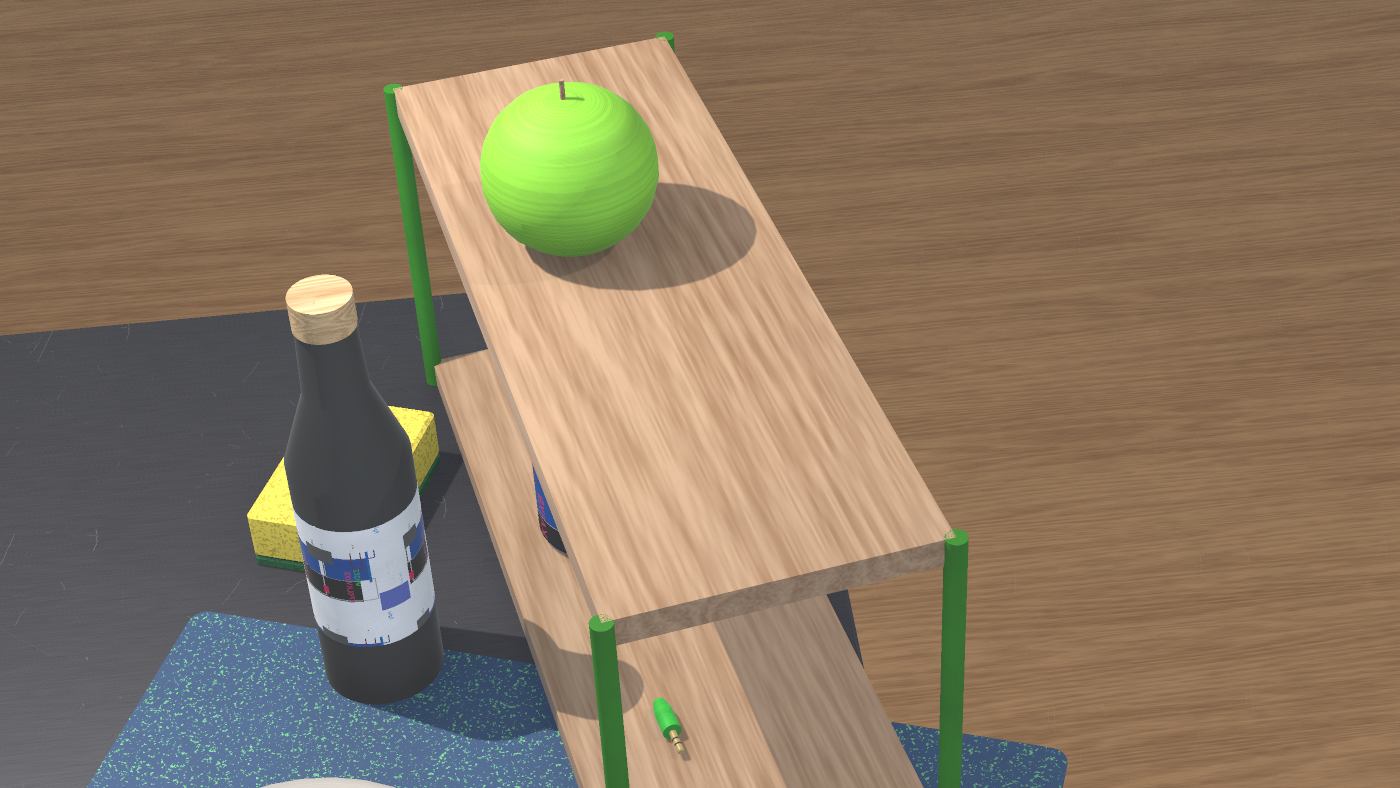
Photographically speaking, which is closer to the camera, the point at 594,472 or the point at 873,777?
the point at 594,472

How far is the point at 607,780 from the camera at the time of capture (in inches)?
39.61

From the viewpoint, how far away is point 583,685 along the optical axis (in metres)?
1.183

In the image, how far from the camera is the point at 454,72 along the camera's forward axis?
3.454 metres

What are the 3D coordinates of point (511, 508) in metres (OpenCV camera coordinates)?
(-0.101, 0.061, 1.289)

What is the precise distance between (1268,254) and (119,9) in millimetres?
1754

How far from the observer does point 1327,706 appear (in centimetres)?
241.5

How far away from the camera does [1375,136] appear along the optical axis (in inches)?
126.63

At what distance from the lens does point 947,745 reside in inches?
41.49

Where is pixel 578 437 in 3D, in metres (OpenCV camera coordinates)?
(-0.053, 0.019, 1.045)

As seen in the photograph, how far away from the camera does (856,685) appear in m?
1.175

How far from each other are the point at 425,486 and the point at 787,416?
0.337 meters

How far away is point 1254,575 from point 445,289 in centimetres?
107.7

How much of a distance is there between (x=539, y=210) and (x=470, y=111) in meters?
0.171

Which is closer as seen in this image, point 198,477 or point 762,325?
point 762,325

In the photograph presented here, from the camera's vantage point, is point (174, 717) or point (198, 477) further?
point (198, 477)

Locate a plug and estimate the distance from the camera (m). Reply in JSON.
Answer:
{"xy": [668, 722], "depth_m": 1.149}

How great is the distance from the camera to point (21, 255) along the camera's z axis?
3.143 meters
